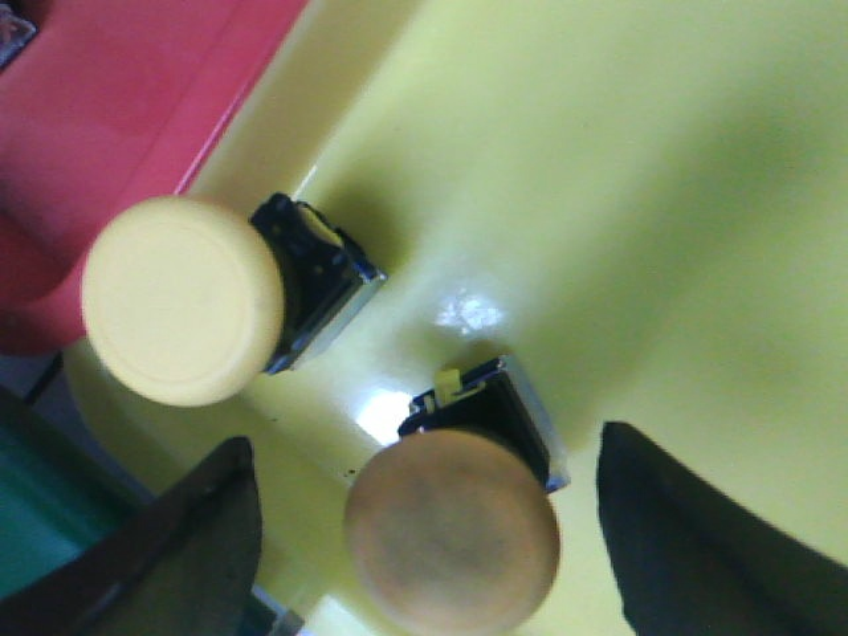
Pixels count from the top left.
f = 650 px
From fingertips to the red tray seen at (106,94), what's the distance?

approximately 0.161 m

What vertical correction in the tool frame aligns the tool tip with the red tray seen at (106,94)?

0.060 m up

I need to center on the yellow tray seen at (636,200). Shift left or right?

right

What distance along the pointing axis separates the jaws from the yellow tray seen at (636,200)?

approximately 0.076 m

